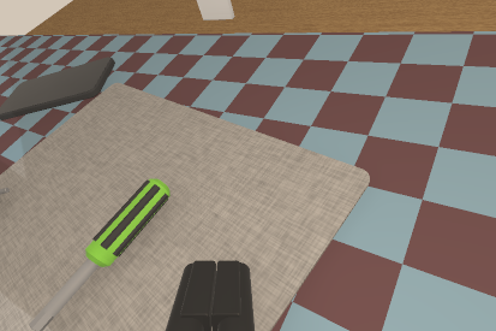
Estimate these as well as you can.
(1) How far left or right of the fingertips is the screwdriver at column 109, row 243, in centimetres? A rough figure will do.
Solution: Close to 7 cm to the left.
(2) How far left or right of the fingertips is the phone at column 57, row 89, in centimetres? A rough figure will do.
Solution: Close to 21 cm to the left.
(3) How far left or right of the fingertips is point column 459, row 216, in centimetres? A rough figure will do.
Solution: Close to 12 cm to the right.
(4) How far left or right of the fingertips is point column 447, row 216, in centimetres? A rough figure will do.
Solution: Close to 12 cm to the right.
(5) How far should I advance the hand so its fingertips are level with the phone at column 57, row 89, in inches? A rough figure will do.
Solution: 10 in from the fingertips.
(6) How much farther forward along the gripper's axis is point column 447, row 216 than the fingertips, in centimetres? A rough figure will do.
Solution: 1 cm along the approach axis.
